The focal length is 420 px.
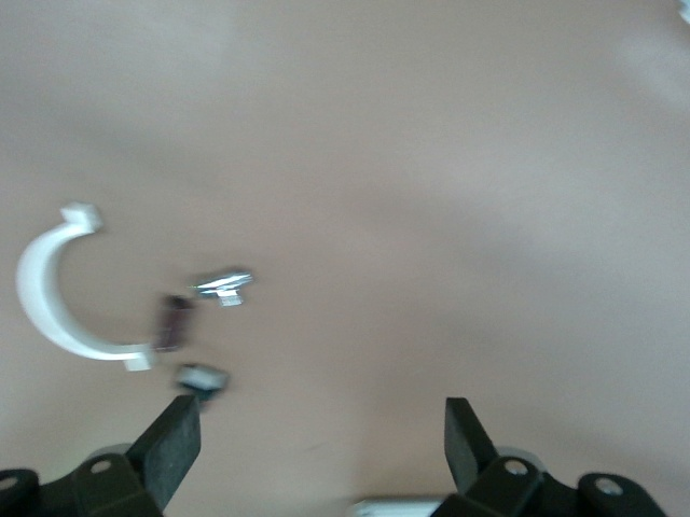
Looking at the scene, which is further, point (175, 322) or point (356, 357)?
point (356, 357)

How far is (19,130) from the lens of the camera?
0.418 meters

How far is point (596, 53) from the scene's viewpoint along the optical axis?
1.381 ft

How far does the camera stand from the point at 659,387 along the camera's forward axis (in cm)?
56.7

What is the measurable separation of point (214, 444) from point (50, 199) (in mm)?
357

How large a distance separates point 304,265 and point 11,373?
38.4 centimetres

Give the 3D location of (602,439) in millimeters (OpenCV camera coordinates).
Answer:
(364, 254, 593)

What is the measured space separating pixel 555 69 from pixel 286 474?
59.7 centimetres

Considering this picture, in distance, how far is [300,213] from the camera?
0.460 m

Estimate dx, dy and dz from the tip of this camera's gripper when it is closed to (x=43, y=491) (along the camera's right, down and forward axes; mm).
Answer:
(-67, -4, -59)

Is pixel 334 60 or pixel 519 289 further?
pixel 519 289

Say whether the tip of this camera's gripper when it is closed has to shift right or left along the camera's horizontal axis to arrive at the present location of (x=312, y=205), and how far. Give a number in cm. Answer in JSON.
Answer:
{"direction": "left", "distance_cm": 2.9}

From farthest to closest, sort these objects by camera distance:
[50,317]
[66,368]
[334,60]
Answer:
[66,368] → [50,317] → [334,60]

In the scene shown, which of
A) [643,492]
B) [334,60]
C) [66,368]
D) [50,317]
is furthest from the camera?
[66,368]

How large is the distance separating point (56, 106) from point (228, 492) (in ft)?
1.717

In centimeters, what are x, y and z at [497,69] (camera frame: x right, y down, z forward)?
(15.2, -19.7, 42.3)

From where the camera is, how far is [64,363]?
19.83 inches

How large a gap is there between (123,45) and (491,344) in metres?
0.522

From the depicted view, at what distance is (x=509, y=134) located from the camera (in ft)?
1.457

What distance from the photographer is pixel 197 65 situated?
1.335ft

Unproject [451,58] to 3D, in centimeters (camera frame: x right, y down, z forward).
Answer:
(10.3, -20.5, 41.7)

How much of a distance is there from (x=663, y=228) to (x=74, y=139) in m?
0.660

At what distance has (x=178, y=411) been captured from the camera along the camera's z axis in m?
0.138

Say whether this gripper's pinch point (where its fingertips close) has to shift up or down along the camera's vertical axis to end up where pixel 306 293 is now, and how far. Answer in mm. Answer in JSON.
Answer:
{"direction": "up", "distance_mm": 27}

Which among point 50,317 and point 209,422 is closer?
point 50,317

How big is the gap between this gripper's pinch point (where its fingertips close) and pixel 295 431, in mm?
427

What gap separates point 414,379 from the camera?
0.541 metres
